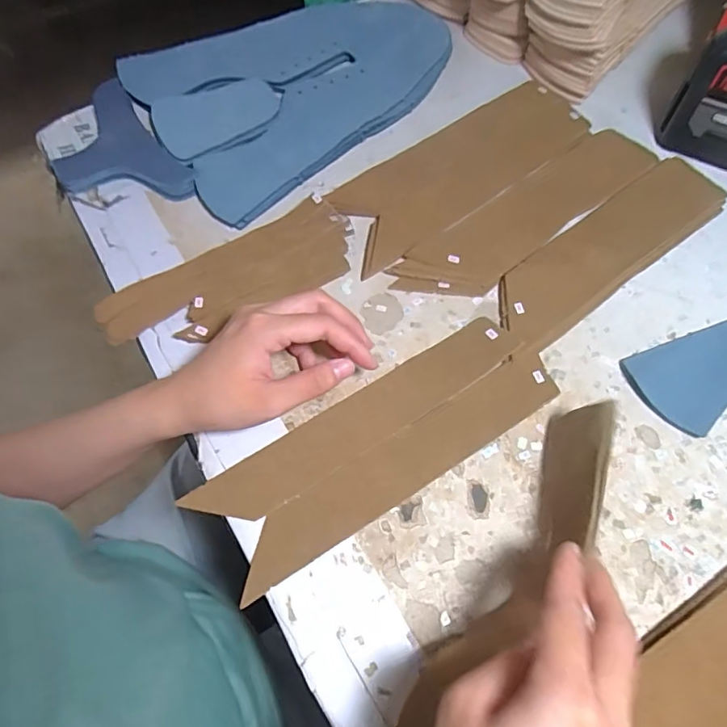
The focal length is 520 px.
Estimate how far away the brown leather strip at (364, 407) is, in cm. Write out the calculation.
Edges: (214, 512), (509, 334)
True span ~ 22.9 cm
Apparent span = sqrt((509 - 214)**2 + (512 - 334)**2) = 345 px
Depth = focal length * true span / apparent span = 520 * 22.9 / 345 = 34.5 cm
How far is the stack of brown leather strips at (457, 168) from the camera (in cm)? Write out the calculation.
Edges: (363, 259), (587, 125)
True span ~ 22.0 cm
Apparent span = sqrt((587 - 363)**2 + (259 - 125)**2) = 261 px
Depth = focal length * true span / apparent span = 520 * 22.0 / 261 = 43.8 cm
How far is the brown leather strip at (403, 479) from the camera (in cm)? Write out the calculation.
Edges: (250, 565), (544, 368)
True span ~ 22.7 cm
Apparent span = sqrt((544 - 250)**2 + (565 - 368)**2) = 354 px
Depth = focal length * true span / apparent span = 520 * 22.7 / 354 = 33.3 cm
